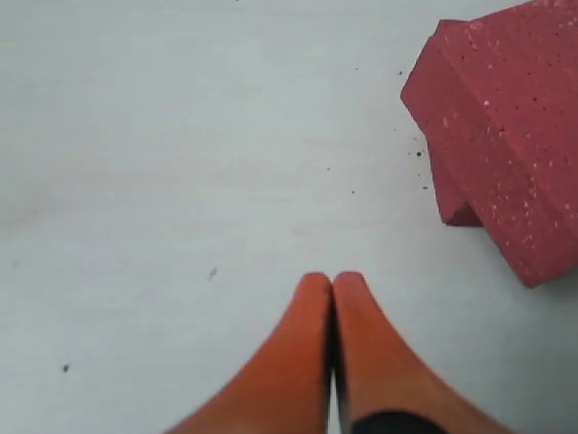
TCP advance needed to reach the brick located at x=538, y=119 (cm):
11.1
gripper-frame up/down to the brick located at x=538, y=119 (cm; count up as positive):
+1.9
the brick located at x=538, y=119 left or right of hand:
right
